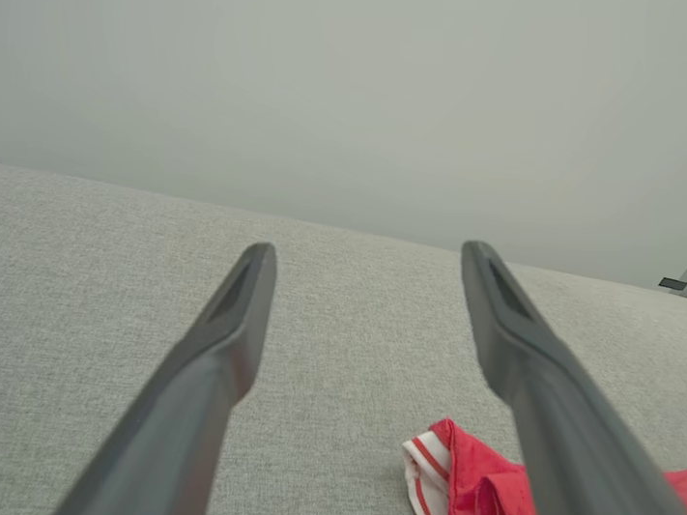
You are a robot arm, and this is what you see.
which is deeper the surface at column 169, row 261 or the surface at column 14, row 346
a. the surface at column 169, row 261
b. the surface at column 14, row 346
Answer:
a.
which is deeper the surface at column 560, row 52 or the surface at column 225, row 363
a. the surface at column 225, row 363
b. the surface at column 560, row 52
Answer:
b.
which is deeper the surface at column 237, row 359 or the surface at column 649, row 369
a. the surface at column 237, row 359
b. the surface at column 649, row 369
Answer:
b.
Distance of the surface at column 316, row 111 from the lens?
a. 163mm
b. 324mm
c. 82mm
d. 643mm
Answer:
d.
